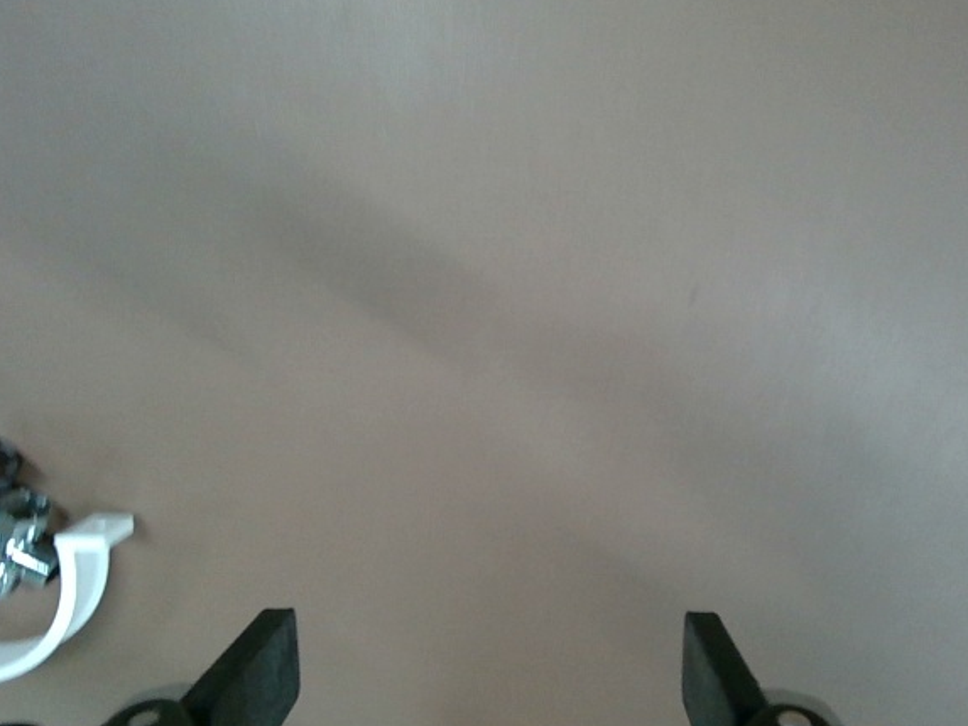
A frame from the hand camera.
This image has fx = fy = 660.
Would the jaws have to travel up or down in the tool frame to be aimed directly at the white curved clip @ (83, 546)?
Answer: Down
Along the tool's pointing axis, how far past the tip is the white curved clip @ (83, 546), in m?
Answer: 0.153 metres
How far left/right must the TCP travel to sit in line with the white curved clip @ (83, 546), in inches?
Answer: Left by 8.3 inches
